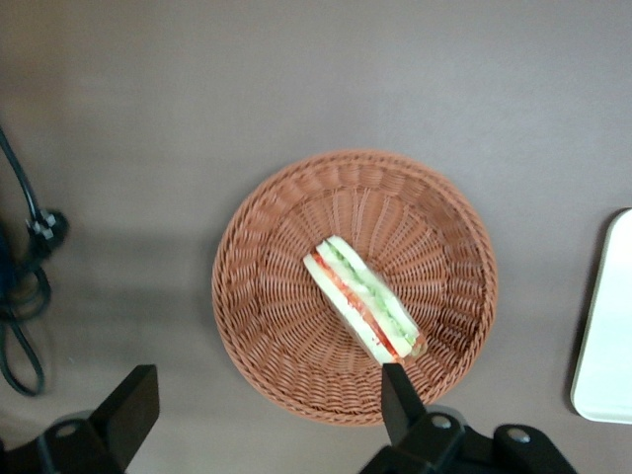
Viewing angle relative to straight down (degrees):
10
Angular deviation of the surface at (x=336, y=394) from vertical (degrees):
32
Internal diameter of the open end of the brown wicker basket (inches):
10.8
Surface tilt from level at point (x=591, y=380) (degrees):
1
